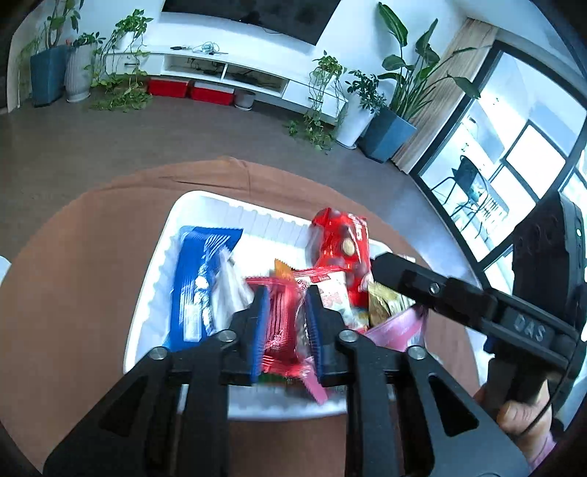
Question: How far is point x=220, y=207 from me, looking through this camera?
Answer: 277 mm.

Question: What's the depth to point x=298, y=206?
Answer: 409 mm.

Question: How much extra distance from the camera does point x=433, y=200 have compared with point x=280, y=205?
Answer: 2044 mm.

Question: Please report how much more distance separates the camera from point x=389, y=240 than from point x=313, y=237.
Answer: 137 mm.

Question: What depth would a depth sensor at the camera report for point x=295, y=182?
Answer: 462 mm.

Question: Estimate the real-world distance between point x=298, y=206 and point x=220, y=207.
Answer: 170 mm.

